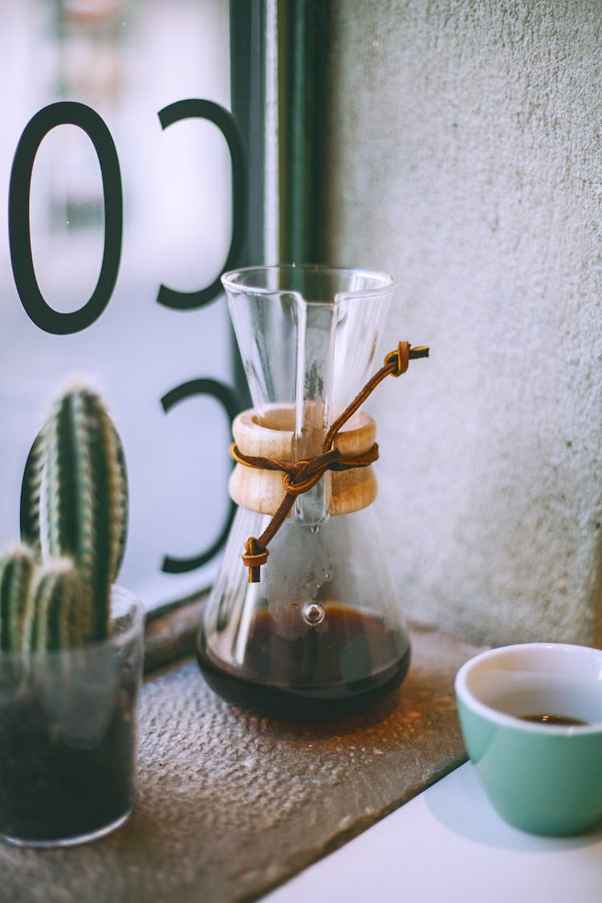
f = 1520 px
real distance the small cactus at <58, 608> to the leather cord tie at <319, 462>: 15 cm
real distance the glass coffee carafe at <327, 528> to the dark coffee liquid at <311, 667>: 7 cm
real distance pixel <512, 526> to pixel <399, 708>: 11 cm
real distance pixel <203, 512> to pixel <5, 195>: 23 cm
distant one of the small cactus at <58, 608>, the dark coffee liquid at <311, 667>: the dark coffee liquid
